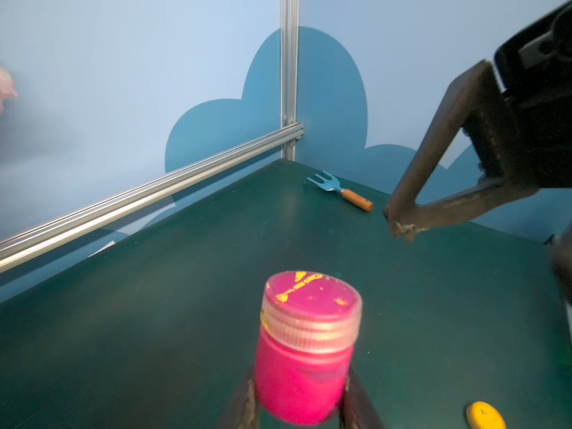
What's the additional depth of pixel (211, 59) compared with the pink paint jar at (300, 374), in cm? 44.8 cm.
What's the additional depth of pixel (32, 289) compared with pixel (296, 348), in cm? 31.0 cm.
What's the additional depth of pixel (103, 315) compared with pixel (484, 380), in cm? 6.2 cm.
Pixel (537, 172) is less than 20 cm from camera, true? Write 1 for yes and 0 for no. 1
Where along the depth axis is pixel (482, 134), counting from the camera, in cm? 10.9 cm.
